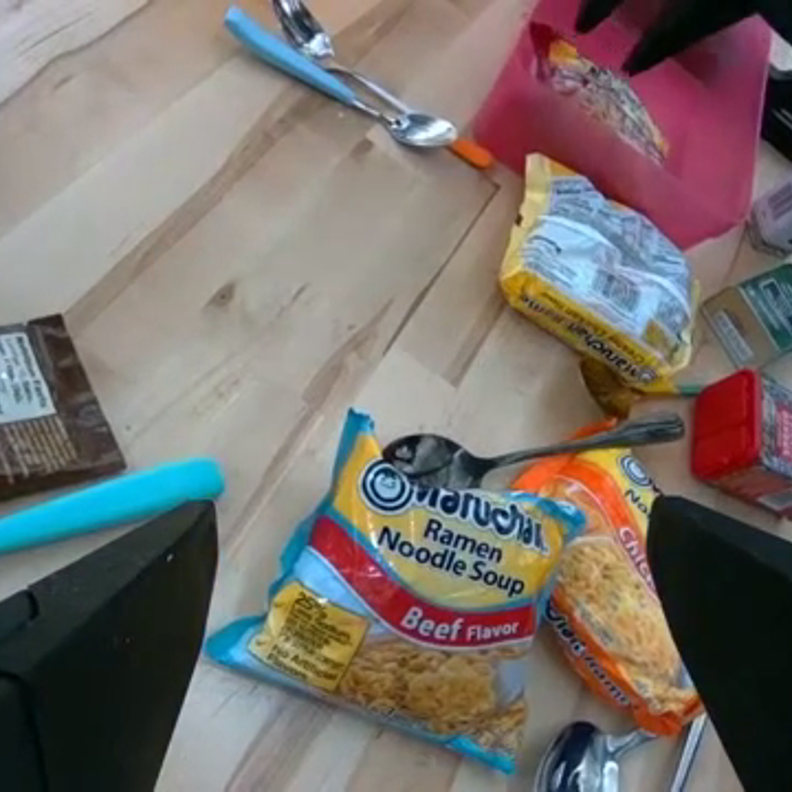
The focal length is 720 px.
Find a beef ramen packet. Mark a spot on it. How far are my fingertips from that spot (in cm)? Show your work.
Where the fingertips would meet: pixel (437, 527), depth ≈ 11.0 cm
Beef ramen packet: pixel (392, 634), depth ≈ 27.9 cm
Forward = object depth - fingertip depth = 27.9 - 11.0 = 16.9 cm
Right of the fingertips ≈ -0.2 cm
Down from the fingertips ≈ 7.2 cm
Distance = √(forward² + right² + down²) = √(16.9² + (-0.2)² + 7.2²) = 18.4 cm
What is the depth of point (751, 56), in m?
0.575
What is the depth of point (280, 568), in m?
0.295
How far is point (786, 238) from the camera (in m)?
0.552
